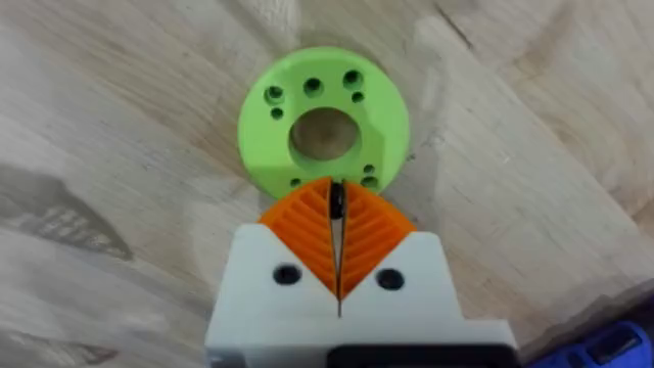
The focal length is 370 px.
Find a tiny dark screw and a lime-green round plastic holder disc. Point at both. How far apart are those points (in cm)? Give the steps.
Tiny dark screw: at (389, 276), depth ≈ 13.2 cm
Lime-green round plastic holder disc: at (282, 169), depth ≈ 19.7 cm
Gap across the image ≈ 6.1 cm
Depth gap = 19.7 - 13.2 = 6.5 cm
Straight-line distance = √(gap across the image² + depth gap²) = √(6.1² + 6.5²) = 8.9 cm
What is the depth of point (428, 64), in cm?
19.4
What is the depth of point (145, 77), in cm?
18.7
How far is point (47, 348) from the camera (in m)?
0.28
